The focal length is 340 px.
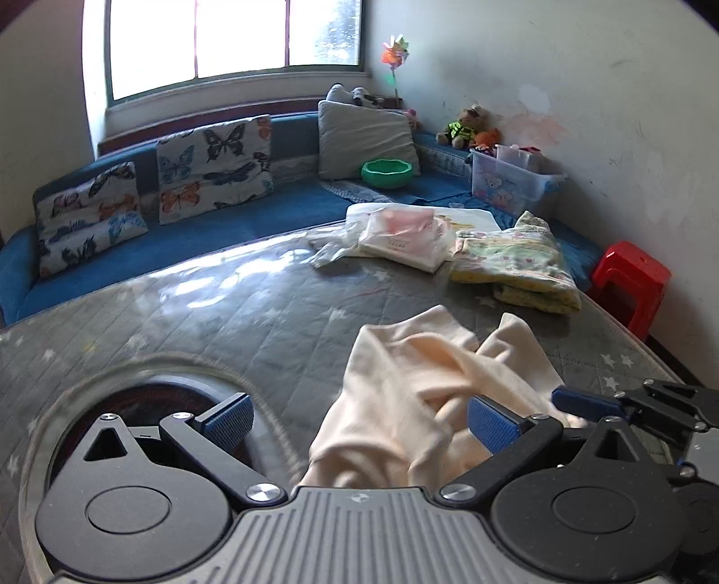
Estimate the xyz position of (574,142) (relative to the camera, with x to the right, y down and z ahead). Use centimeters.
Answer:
(100.2, -82.6, 119.1)

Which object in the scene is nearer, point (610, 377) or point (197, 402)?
point (197, 402)

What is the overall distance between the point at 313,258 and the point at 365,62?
2764 mm

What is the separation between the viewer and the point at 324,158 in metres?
1.691

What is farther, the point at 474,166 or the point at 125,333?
the point at 474,166

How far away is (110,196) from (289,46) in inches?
71.84

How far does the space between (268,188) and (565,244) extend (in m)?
1.443

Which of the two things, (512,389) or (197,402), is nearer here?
(512,389)

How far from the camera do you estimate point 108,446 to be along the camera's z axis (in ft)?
0.238

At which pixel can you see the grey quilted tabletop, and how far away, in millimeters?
(270,315), 381 millimeters

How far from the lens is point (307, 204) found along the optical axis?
148.0cm

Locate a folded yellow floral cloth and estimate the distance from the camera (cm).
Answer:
(517, 265), 43.4 cm

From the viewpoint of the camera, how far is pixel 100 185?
3.770ft

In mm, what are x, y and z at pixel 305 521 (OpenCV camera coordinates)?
(-10, 36, 50)

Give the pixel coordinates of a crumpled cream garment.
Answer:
[427, 395]

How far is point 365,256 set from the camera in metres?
0.484

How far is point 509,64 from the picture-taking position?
1285 mm

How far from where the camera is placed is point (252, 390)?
298 mm

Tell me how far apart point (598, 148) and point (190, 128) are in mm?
2219

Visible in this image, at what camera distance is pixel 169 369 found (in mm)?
310
